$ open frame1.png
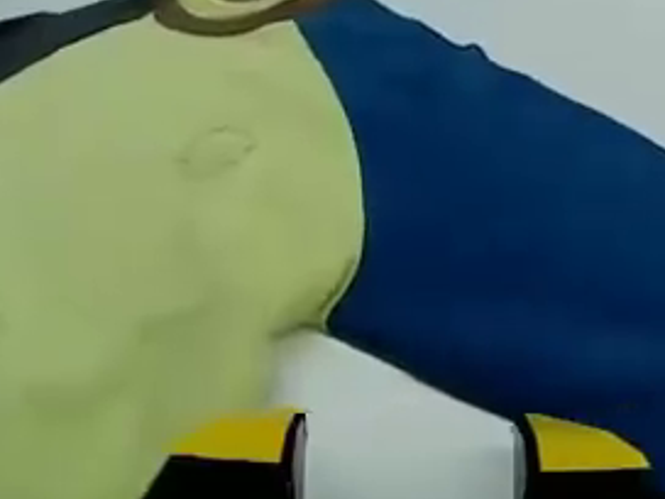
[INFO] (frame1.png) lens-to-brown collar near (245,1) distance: 288 mm
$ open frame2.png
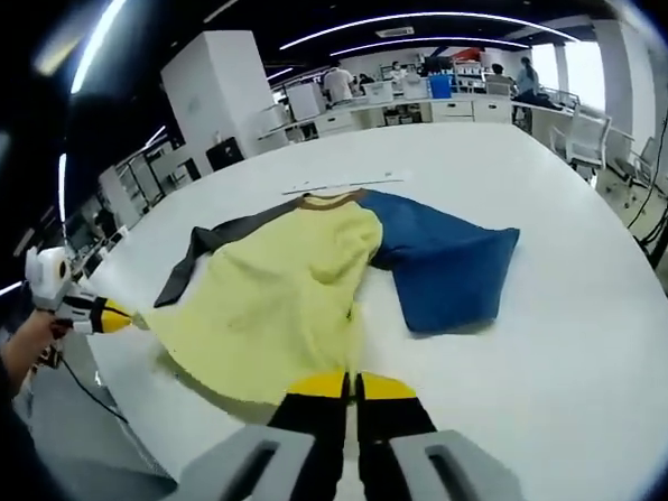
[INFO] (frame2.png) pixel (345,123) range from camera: 2104 mm
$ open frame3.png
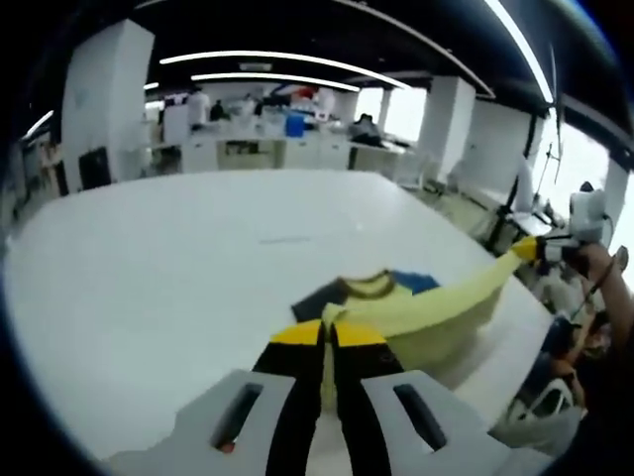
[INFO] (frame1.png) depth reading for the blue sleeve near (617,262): 151 mm
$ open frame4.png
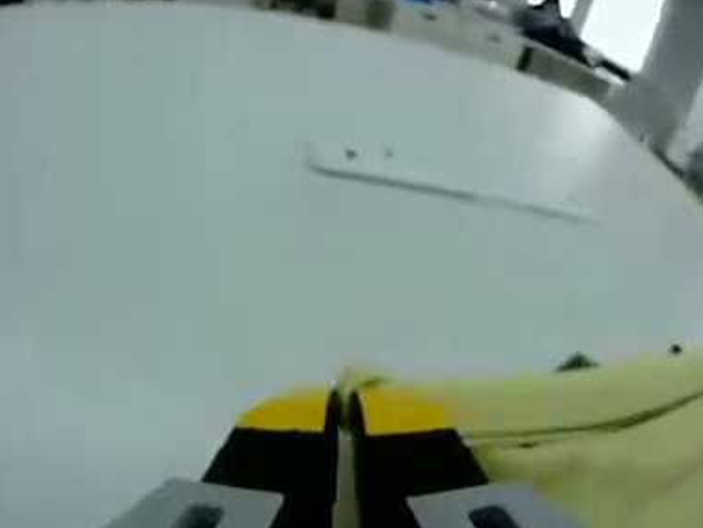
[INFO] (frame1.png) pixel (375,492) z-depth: 130 mm
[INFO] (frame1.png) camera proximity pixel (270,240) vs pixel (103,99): pixel (270,240)
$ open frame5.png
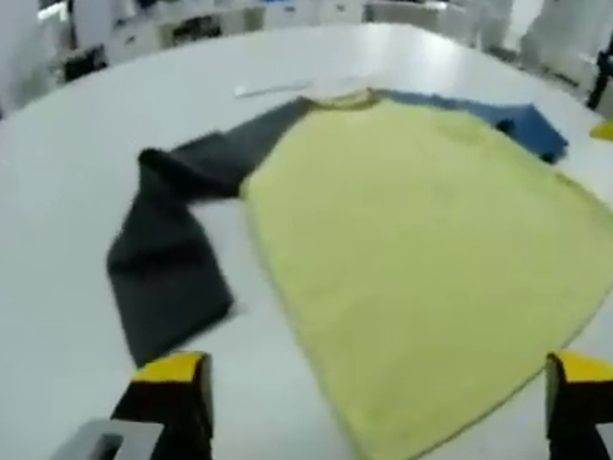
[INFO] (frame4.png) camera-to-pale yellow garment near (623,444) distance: 147 mm
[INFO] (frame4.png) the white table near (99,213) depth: 199 mm
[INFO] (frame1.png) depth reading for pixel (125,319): 171 mm
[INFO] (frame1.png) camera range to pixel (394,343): 148 mm
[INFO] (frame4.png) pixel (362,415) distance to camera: 102 mm
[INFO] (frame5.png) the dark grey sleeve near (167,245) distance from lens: 245 mm
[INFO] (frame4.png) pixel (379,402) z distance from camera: 108 mm
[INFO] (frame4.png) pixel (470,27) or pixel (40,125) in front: pixel (40,125)
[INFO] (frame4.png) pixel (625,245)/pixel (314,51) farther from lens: pixel (314,51)
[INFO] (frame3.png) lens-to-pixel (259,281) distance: 387 mm
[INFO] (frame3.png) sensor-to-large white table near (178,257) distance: 399 mm
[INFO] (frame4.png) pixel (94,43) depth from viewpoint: 438 mm
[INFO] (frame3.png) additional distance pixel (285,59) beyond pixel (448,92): 985 mm
